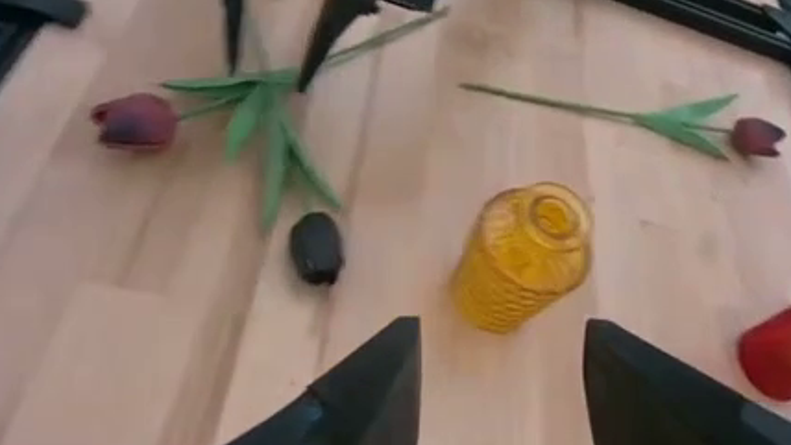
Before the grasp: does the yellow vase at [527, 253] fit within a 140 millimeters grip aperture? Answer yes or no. yes
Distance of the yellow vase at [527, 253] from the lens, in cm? 33.2 centimeters
